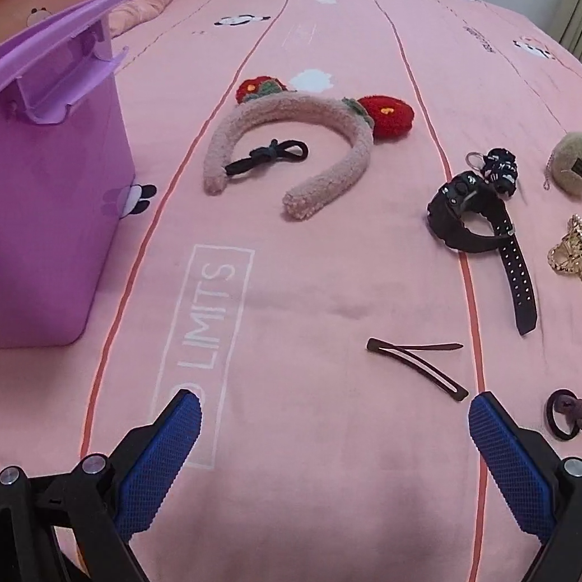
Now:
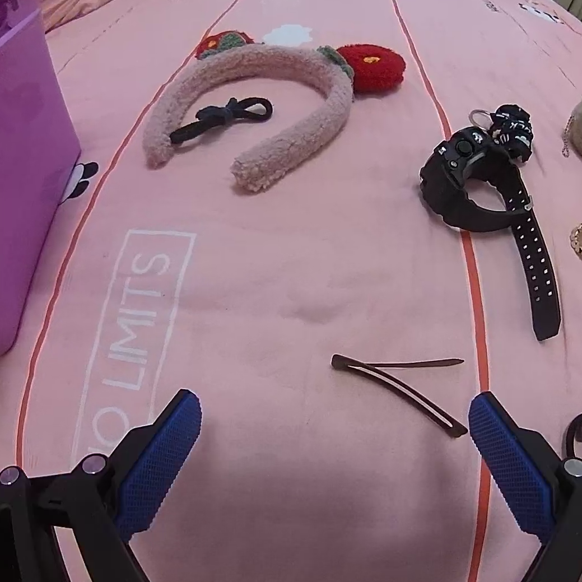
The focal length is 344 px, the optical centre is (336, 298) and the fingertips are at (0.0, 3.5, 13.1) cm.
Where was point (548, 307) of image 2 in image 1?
[528, 310]
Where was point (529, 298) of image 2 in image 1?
[512, 303]
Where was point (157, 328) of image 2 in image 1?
[227, 321]
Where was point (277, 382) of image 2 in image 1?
[325, 360]
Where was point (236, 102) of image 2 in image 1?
[277, 143]
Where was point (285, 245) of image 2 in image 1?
[327, 261]
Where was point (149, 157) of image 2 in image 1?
[209, 185]
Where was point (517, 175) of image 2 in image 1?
[503, 207]
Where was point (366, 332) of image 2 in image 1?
[390, 326]
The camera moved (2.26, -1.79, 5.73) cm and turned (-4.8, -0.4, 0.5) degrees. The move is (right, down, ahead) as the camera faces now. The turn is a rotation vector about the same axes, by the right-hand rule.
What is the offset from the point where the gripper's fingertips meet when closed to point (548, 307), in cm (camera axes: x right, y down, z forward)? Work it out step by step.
In image 1: (528, 310)
Lens distortion: significant, but it mostly cancels in the depth
Corrected for the turn = (528, 310) rotated by (4.8, 0.4, -0.5) degrees = (531, 279)
Disparity in y = 279 - 307 = -28 px
Pixels from centre = 279 - 298 = -19 px
Depth = (focal length * move down - pixels from centre * move ahead) / disparity = (344 * (-1.79) - (-19) * 5.73) / (-28) = (-615.76 - (-108.87)) / (-28) = -506.89 / (-28) = 18.1 cm
Right of the camera ≈ 12.9 cm
Down from the camera ≈ 0.6 cm
From the fingertips = (right, down, depth) - fingertips = (12.9, 0.6, 18.1) - (0.0, 3.5, 13.1) = (12.9, -2.9, 5.0) cm
Between the fingers? no
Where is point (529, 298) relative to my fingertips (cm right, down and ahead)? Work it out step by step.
In image 1: (512, 303)
Lens distortion: significant, but it mostly cancels in the depth
Corrected for the turn = (512, 303) rotated by (4.8, 0.4, -0.5) degrees = (515, 273)
Disparity in y = 273 - 298 = -25 px
Pixels from centre = 273 - 298 = -25 px
Depth = (focal length * move down - pixels from centre * move ahead) / disparity = (344 * (-1.79) - (-25) * 5.73) / (-25) = (-615.76 - (-143.25)) / (-25) = -472.51 / (-25) = 18.9 cm
Right of the camera ≈ 11.9 cm
Down from the camera ≈ 0.0 cm
From the fingertips = (right, down, depth) - fingertips = (11.9, 0.0, 18.9) - (0.0, 3.5, 13.1) = (11.9, -3.5, 5.8) cm
Between the fingers? no
